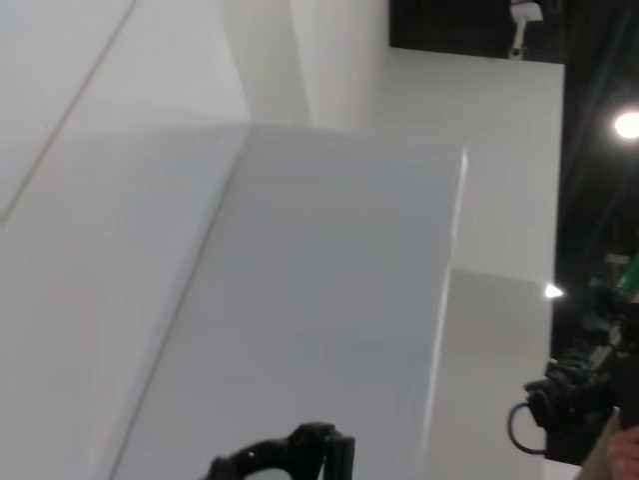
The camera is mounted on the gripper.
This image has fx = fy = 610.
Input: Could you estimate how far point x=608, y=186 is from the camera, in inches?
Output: 159.0 inches
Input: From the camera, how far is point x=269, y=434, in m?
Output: 0.786 metres
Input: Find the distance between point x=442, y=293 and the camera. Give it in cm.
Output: 88.0 centimetres
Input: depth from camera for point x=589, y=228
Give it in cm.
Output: 433.8 centimetres
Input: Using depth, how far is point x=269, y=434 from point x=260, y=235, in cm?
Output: 31.3 centimetres
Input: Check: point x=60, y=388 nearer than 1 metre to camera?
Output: Yes
